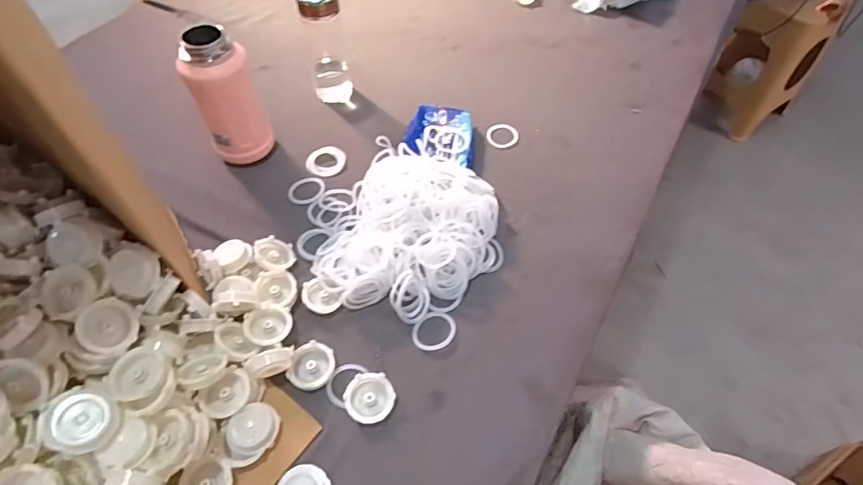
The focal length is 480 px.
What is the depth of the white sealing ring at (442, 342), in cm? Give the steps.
Endpoints: (411, 330), (456, 330)
Actual size ≈ 6.0 cm
Size in pixels = 456 − 411 = 45 px
Distance from the camera = focal length × actual size / size in pixels = 480 × 6.0 / 45 = 64.0 cm
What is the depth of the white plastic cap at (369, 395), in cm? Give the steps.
Endpoints: (342, 398), (396, 398)
Actual size ≈ 6.6 cm
Size in pixels = 396 − 342 = 54 px
Distance from the camera = focal length × actual size / size in pixels = 480 × 6.6 / 54 = 58.7 cm
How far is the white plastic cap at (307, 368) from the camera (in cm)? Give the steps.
Endpoints: (321, 343), (302, 390)
Actual size ≈ 6.4 cm
Size in pixels = √((321 − 302)² + (390 − 343)²) = 51 px
Distance from the camera = focal length × actual size / size in pixels = 480 × 6.4 / 51 = 60.2 cm
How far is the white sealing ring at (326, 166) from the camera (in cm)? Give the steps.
Endpoints: (305, 161), (346, 161)
Actual size ≈ 7.1 cm
Size in pixels = 346 − 305 = 41 px
Distance from the camera = focal length × actual size / size in pixels = 480 × 7.1 / 41 = 83.1 cm
